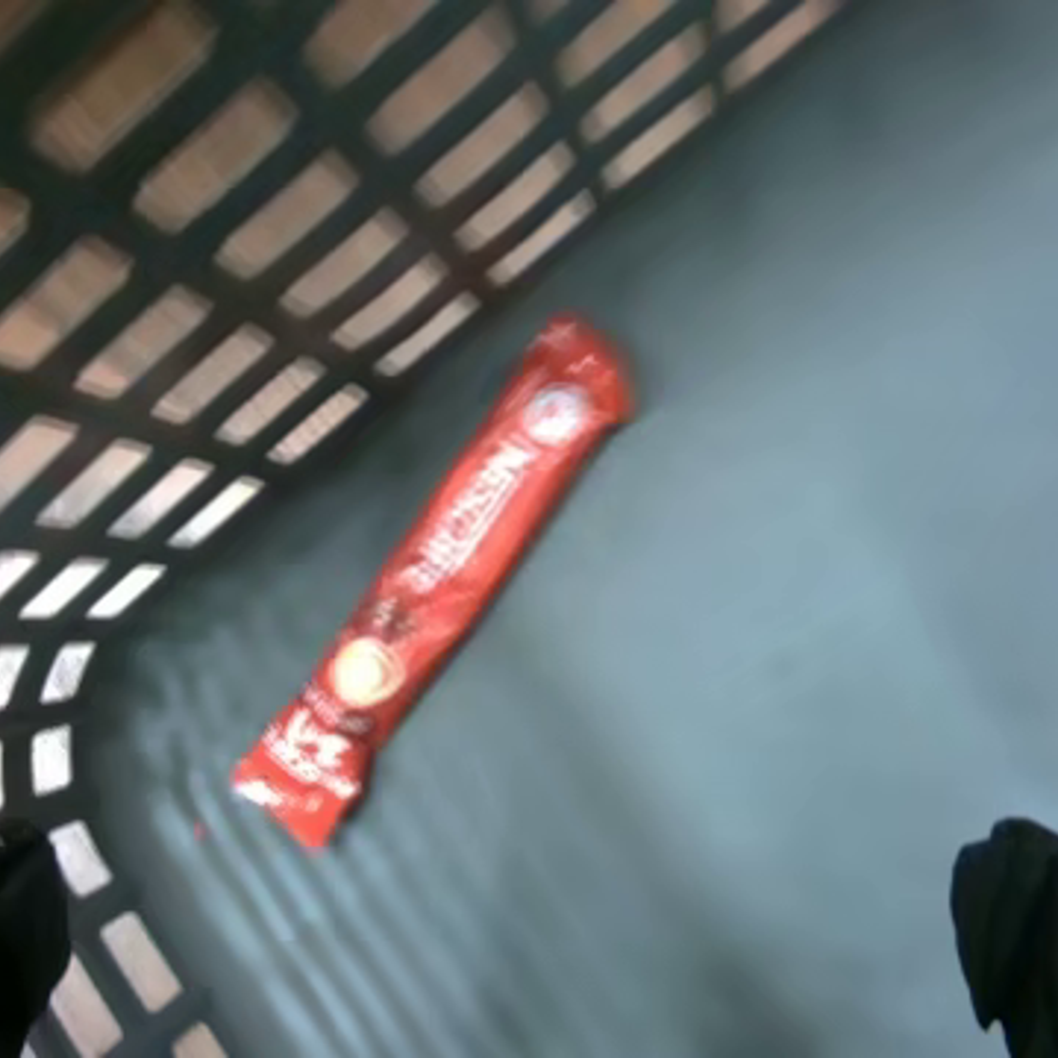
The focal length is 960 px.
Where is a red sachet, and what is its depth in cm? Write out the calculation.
Location: (565, 401)
Endpoints: (274, 815), (607, 341)
Span in the image = √((607 - 274)² + (815 - 341)²) = 579 px
Real span ≈ 15.3 cm
Depth = focal length · real span / span in the image = 960 · 15.3 / 579 = 25.4 cm
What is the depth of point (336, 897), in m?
0.265
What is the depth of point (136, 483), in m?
0.214
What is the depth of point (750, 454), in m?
0.244
